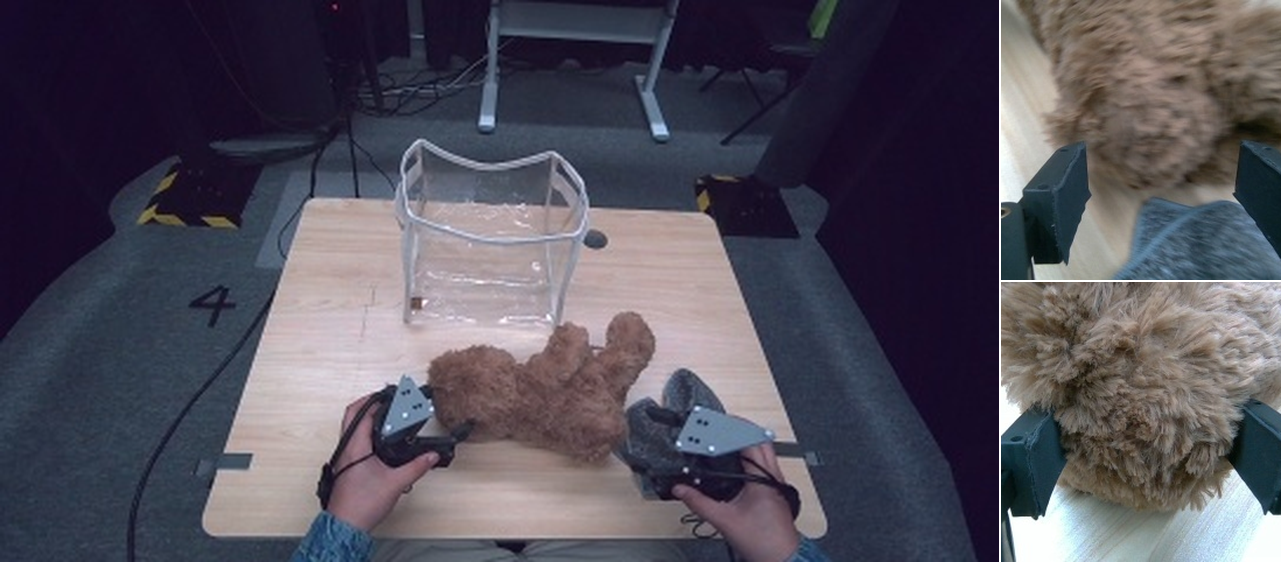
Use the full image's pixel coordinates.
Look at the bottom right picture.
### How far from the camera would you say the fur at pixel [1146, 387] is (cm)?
I'd estimate 8.5 cm.

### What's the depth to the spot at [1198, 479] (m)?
That's 0.102 m.

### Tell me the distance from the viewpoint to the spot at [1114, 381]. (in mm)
Roughly 84 mm.

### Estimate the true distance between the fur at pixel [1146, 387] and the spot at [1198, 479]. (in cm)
4.4 cm or so.

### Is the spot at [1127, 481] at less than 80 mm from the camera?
no

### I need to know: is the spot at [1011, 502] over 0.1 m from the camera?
no

